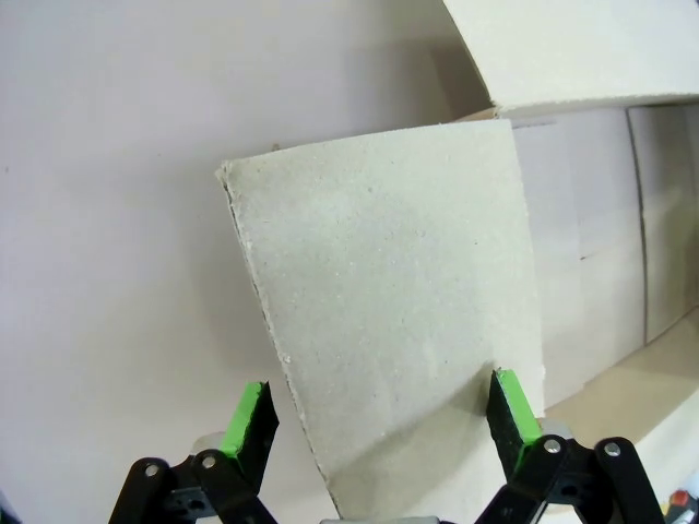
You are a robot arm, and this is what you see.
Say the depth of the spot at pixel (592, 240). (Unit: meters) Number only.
0.292

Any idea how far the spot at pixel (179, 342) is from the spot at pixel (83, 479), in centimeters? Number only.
16.2

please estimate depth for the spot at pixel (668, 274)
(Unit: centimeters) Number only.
33.0

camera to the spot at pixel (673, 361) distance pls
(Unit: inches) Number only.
11.5

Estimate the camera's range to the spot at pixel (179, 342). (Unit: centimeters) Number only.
23.8

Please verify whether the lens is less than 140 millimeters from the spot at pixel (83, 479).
no

